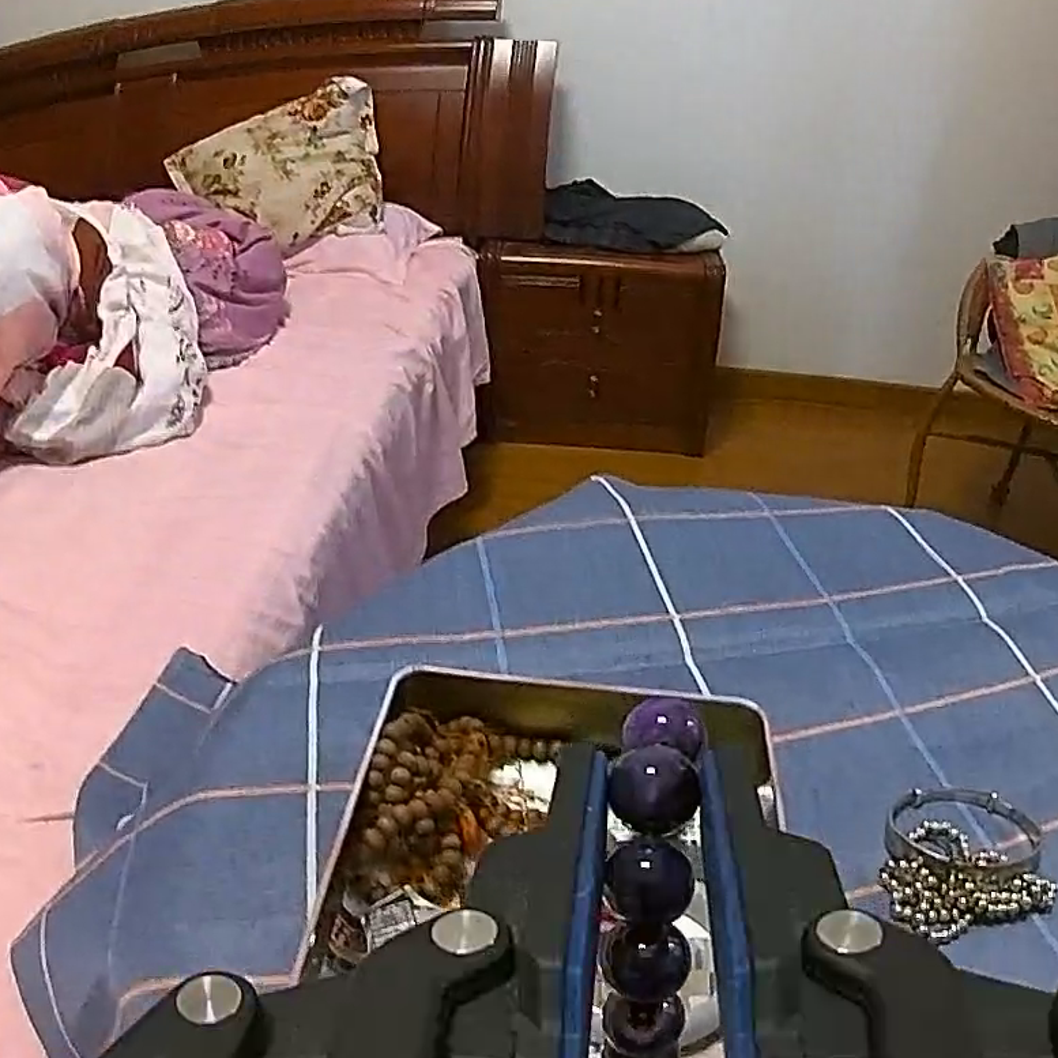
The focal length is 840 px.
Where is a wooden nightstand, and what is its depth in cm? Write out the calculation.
Position in the image: (603, 342)
Opposite edges: (593, 446), (603, 251)
Apparent size = √((603 - 593)² + (446 - 251)²) = 195 px
True size ≈ 44.3 cm
Depth = focal length · true size / apparent size = 840 · 44.3 / 195 = 190.8 cm
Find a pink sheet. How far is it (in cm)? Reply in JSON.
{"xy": [353, 417], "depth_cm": 98.2}
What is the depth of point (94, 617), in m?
0.594
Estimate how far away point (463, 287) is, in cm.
154.9
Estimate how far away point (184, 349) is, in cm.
93.2
